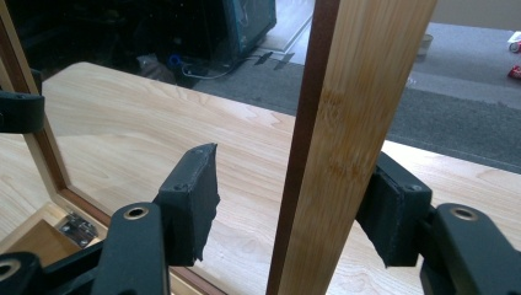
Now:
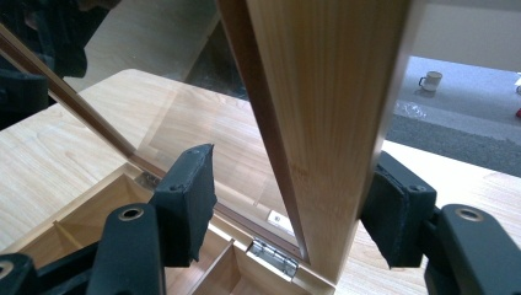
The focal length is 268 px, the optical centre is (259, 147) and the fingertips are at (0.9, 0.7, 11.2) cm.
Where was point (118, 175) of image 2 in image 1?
[36, 221]
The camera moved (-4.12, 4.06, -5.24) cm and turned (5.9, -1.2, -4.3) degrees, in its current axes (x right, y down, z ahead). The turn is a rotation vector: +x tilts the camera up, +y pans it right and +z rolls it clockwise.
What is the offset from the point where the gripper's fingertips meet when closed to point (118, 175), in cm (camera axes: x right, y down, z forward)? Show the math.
Same point in image 1: (36, 221)
Lens distortion: small
Without the rotation = (36, 221) rotated by (-5.9, 1.2, 4.3) degrees = (33, 233)
Parallax in x = 33 - 118 = -85 px
Pixels from centre = 33 - 259 = -226 px
Depth = (focal length * move right - pixels from centre * move ahead) / parallax = (268 * (-4.12) - (-226) * (-5.24)) / (-85) = (-1104.16 - 1184.24) / (-85) = -2288.4 / (-85) = 26.9 cm
Right of the camera = (x - centre x) * depth / focal length = (118 - 259) * 26.9 / 268 = -14.2 cm
Down from the camera = (y - centre y) * depth / focal length = (175 - 147) * 26.9 / 268 = 2.8 cm
From the fingertips = (right, down, depth) - fingertips = (-14.2, 2.8, 26.9) - (0.9, 0.7, 11.2) = (-15.1, 2.1, 15.7) cm
Is that point where the fingertips would close? no
